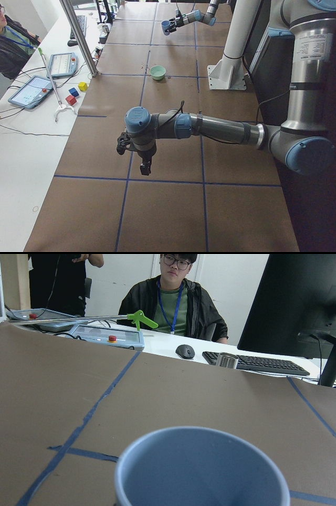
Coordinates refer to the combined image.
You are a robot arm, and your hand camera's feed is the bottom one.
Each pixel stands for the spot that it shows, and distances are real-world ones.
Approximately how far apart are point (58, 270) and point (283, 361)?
4.771ft

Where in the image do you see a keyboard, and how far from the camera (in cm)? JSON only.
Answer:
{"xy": [257, 362], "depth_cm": 102.4}

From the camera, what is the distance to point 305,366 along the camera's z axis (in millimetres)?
1122

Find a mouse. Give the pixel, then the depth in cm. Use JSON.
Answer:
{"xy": [185, 351], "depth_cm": 99.7}

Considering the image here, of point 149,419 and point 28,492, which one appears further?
point 149,419

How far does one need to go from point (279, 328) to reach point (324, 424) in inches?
13.31

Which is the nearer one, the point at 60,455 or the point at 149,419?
the point at 60,455

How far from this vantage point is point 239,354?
45.22 inches

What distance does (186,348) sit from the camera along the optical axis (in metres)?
1.01

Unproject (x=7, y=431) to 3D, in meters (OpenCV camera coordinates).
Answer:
(-0.197, 0.064, 0.294)

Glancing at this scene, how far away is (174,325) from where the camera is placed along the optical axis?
4.458 feet

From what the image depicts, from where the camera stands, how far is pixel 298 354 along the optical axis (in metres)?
0.76

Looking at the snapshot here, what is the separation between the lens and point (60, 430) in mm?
314

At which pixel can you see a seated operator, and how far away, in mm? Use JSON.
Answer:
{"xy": [173, 296], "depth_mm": 1375}

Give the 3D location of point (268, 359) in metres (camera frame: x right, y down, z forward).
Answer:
(0.452, -0.088, 1.100)

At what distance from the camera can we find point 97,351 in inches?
23.48

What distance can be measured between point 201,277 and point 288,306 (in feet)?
6.11

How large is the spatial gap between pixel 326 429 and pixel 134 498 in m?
0.41

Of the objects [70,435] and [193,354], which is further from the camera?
[193,354]

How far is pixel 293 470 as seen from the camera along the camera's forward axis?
317mm
